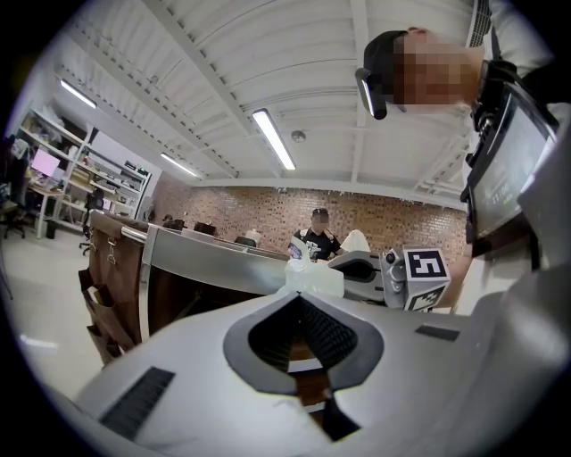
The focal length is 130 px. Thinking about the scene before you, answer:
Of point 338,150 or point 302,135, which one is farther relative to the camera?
point 338,150

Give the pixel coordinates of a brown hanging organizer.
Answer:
(112,278)

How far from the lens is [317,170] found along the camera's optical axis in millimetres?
2647

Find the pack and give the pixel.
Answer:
[313,276]

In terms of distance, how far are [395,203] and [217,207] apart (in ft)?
13.281

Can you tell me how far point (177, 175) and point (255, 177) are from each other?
2.635 metres

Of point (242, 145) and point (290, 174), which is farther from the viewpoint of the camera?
point (290, 174)

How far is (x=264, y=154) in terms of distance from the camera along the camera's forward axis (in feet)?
7.533

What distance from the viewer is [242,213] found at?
115.66 inches

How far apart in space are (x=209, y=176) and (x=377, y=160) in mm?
4431

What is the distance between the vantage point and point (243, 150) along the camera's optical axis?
8.075 feet

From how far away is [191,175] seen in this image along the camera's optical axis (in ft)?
11.599

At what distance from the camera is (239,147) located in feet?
7.857

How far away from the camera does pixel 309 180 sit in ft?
8.984

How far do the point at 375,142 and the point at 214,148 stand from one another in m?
3.112

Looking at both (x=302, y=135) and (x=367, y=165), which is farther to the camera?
(x=367, y=165)

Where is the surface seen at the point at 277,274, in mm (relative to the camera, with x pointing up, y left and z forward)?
(-97, 31, 263)

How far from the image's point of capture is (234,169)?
3.288 metres

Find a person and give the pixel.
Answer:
(318, 239)

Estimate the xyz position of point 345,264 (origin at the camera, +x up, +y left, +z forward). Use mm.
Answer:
(-63, -88, 210)
